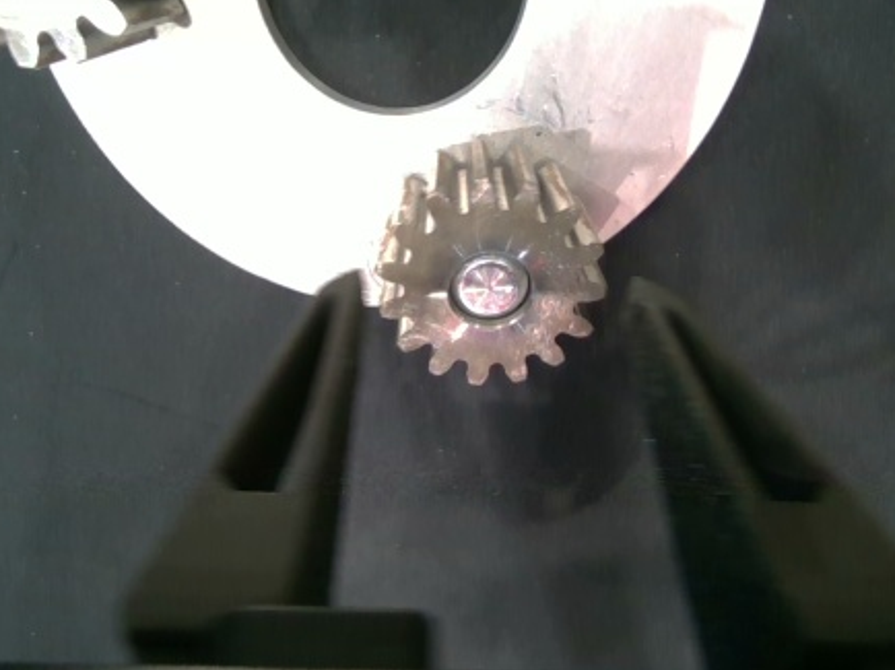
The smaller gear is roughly 3.7 centimetres across.
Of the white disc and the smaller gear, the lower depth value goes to the smaller gear.
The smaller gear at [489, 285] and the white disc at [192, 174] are 7.2 centimetres apart.
